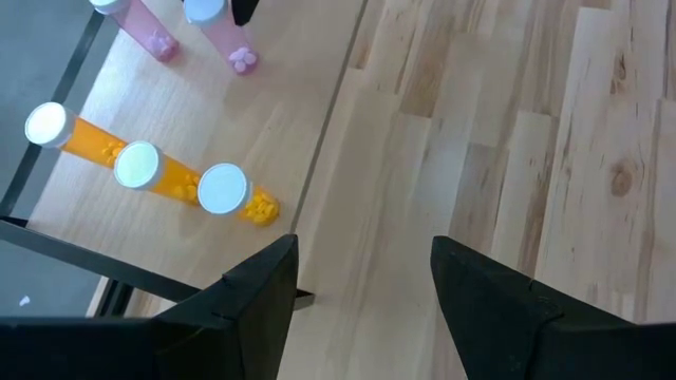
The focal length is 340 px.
Operator: If the image is covered over from the bottom upward, is the pink bottle at x=163, y=41 hidden before the white cap at x=224, y=189?
Robot: No.
Operator: If the image were mistakenly rotated 180 degrees, which side of centre would the white cap at x=224, y=189 land on, left or right?
Robot: Right.
Operator: Once the picture is rotated 180 degrees, which would have the larger top-origin y pixel value, the pink bottle at x=163, y=41 or the white cap at x=224, y=189?
Robot: The pink bottle.
